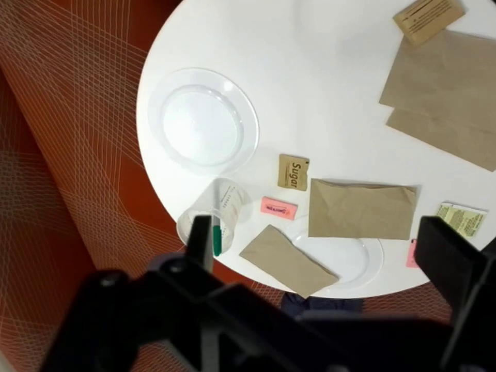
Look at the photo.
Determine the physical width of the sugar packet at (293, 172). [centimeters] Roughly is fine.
The sugar packet at (293, 172) is approximately 5 cm in width.
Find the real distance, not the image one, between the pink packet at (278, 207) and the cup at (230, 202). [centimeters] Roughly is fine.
In the real scene, the pink packet at (278, 207) and the cup at (230, 202) are separated by 9 cm, point to point.
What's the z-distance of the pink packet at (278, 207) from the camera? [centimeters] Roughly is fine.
From the viewpoint of this photo, the pink packet at (278, 207) is 67 cm away.
